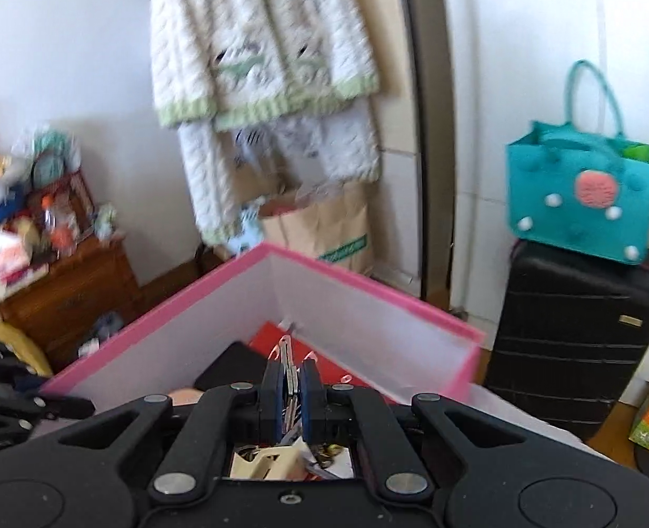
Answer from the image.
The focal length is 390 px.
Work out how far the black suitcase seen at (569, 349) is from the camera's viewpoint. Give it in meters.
Roughly 0.712 m.
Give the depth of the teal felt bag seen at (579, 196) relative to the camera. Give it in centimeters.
Around 58.8 cm.
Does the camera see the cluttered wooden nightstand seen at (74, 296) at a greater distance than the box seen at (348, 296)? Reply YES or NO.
YES
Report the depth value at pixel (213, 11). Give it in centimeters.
The camera is 73.7 cm from pixel (213, 11).
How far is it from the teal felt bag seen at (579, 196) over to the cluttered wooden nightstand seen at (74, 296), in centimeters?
Best guess: 128.4 cm.
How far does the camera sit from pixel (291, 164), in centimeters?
156.7 cm or so.
